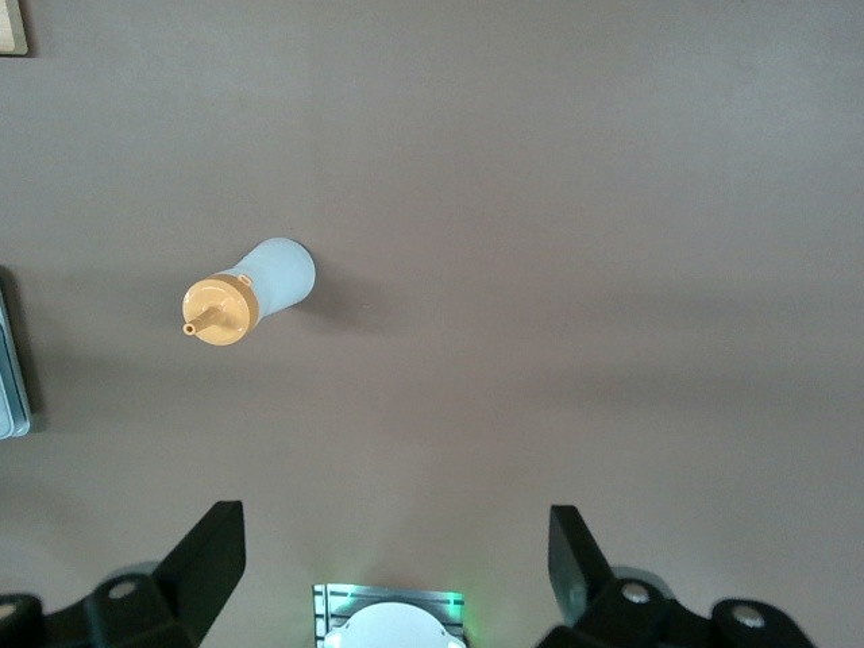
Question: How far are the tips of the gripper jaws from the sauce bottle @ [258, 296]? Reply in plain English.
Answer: Straight-line range from the fingertips to the sauce bottle @ [258, 296]: 29.6 centimetres.

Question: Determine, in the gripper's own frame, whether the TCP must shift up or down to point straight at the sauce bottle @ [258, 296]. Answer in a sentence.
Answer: For pointing at the sauce bottle @ [258, 296], the required vertical shift in the tool frame is up.

